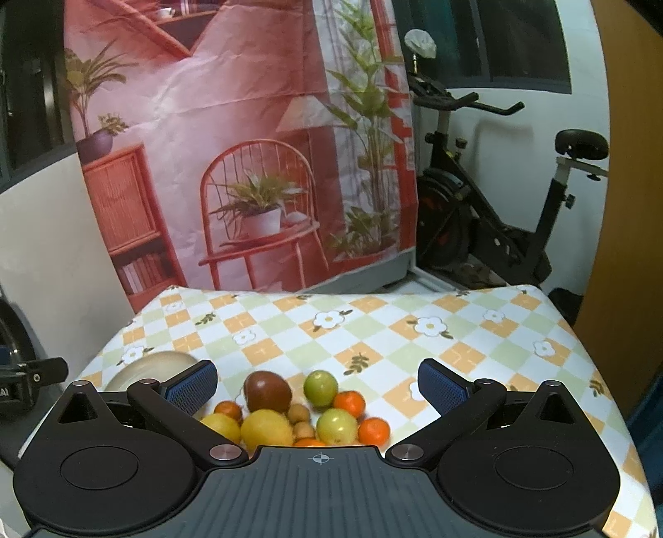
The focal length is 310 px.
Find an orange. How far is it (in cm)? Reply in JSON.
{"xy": [348, 400], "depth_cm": 35.5}
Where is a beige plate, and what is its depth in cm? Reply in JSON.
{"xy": [162, 365], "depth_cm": 47.7}
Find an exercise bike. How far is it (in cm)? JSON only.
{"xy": [459, 224], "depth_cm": 127.1}
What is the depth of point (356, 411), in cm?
35.0
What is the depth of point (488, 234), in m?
1.130
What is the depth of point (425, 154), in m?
1.316
